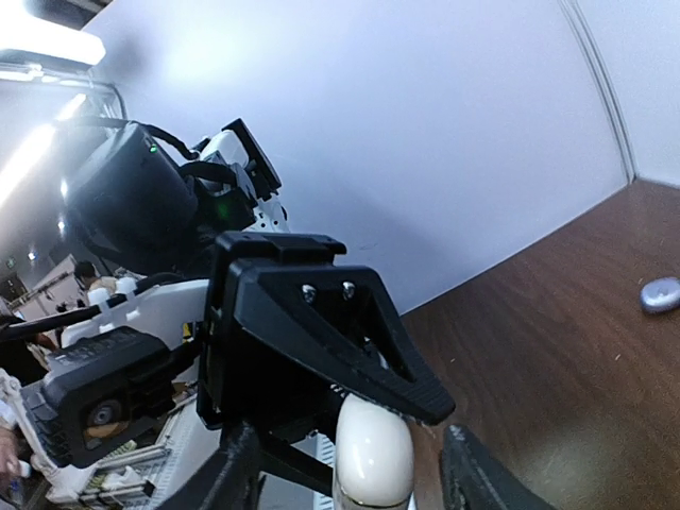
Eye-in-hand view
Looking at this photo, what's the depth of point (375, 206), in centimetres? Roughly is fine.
Somewhere near 71 centimetres.
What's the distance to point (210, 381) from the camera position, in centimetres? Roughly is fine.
About 14 centimetres.
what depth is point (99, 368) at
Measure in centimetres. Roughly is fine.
Approximately 9 centimetres.
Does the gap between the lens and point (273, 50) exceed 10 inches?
yep
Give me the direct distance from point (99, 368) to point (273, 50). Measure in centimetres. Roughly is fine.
Estimated: 68 centimetres.
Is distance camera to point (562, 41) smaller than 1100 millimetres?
yep
